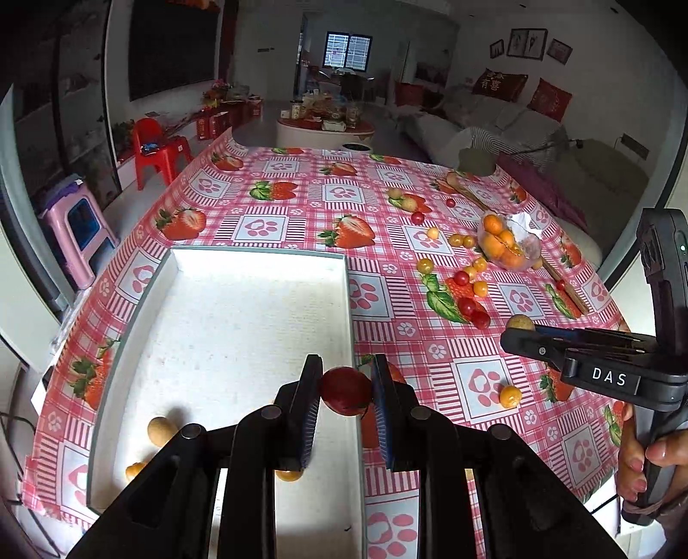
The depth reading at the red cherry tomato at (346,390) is 10.5 cm.
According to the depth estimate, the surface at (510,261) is 35.1 cm from the camera.
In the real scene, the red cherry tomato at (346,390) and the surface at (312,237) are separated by 28.7 cm, point to point.
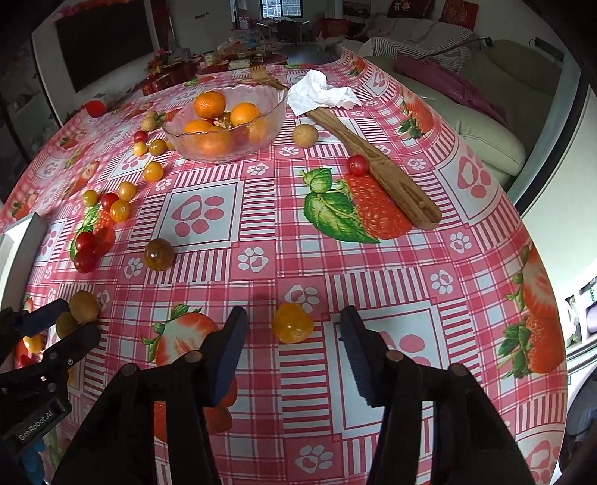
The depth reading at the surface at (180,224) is 16.8 cm.
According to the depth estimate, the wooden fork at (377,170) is 17.9 cm from the camera.
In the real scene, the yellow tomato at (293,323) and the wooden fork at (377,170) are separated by 14.6 cm, point to point.
